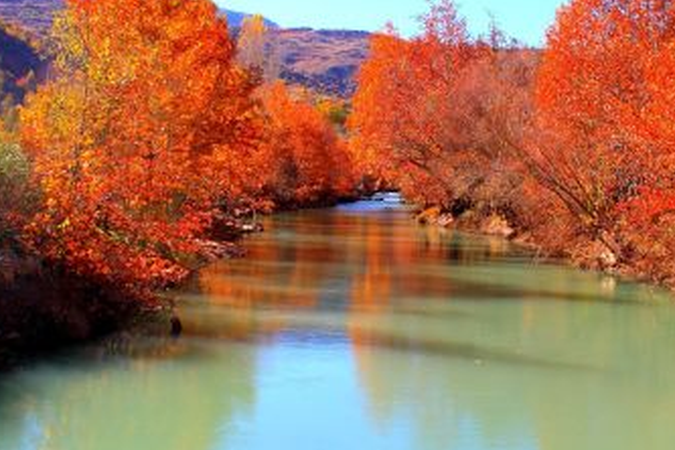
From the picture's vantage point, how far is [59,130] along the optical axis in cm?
1567

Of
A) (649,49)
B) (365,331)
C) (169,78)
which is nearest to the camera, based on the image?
(365,331)

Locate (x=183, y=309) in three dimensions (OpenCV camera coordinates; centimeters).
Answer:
(-285, 155, 1799)

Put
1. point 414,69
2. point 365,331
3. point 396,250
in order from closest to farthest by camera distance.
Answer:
1. point 365,331
2. point 396,250
3. point 414,69

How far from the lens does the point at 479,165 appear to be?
3580 centimetres

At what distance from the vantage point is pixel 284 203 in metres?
53.0

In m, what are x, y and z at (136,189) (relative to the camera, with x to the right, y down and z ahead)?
(-3.20, -0.58, 15.40)

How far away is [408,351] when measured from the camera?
1442 centimetres

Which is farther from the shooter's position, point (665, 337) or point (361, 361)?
point (665, 337)

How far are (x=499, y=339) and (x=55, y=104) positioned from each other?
27.2 ft

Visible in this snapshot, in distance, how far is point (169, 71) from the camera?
64.2 ft

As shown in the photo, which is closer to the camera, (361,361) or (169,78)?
(361,361)

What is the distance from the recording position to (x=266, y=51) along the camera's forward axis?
7157 centimetres

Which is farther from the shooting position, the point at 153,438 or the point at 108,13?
the point at 108,13

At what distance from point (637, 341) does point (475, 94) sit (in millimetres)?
19901

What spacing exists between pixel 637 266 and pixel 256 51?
39882 mm

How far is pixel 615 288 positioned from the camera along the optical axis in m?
22.6

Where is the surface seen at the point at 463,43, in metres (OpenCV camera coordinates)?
(6.00, -8.65, 44.71)

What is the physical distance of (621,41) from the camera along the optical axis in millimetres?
26199

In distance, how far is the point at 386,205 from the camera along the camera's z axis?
64975 millimetres

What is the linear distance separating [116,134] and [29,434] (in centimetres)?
710

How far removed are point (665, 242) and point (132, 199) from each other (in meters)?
13.4

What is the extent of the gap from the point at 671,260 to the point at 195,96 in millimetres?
11947
